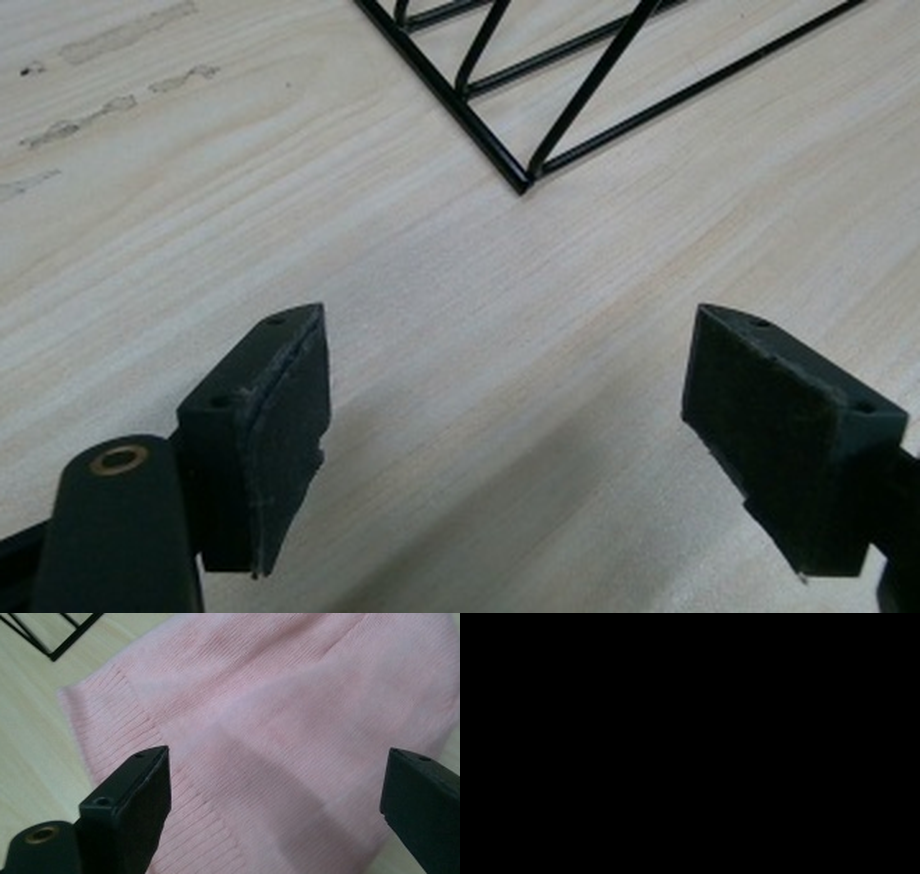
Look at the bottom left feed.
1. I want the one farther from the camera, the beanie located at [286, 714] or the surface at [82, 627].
the surface at [82, 627]
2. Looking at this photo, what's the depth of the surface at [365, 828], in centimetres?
13.6 cm
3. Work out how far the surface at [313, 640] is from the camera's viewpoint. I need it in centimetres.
17.8 cm
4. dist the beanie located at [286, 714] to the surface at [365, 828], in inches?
2.8 in
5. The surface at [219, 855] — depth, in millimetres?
146 mm
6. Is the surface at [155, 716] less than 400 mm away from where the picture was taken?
yes
